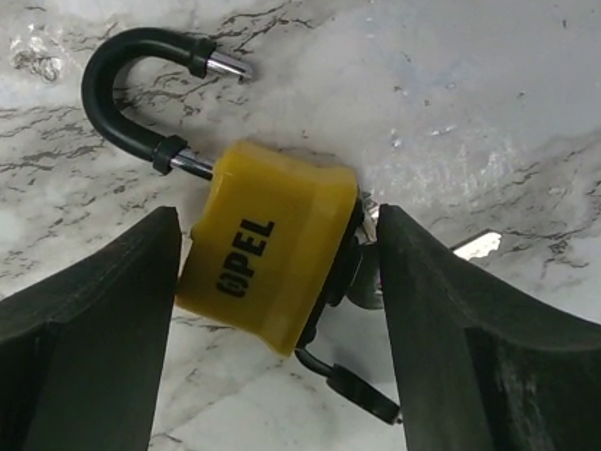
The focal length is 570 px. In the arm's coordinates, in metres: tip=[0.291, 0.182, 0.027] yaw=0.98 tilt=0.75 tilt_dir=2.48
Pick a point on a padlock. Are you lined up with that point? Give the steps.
Padlock: pixel (275, 253)
Spot straight below the gripper: (279, 219)
Offset right in the picture ≈ -0.002 m
Offset up in the picture ≈ -0.004 m
Picture right, in the arm's axes = (cos(yaw), sin(yaw)) = (cos(0.98), sin(0.98)) = (0.557, 0.830)
Picture up, in the arm's axes = (-sin(yaw), cos(yaw)) = (-0.830, 0.557)
Move = offset right * picture right + offset up * picture up = -0.002 * (0.557, 0.830) + (-0.004) * (-0.830, 0.557) = (0.002, -0.004) m
New position = tip + move = (0.291, 0.182) + (0.002, -0.004) = (0.293, 0.178) m
Length of the move = sqrt(0.002^2 + (-0.004)^2) = 0.004 m
Lined up (within 0.02 m)? 0.004 < 0.02, so yes
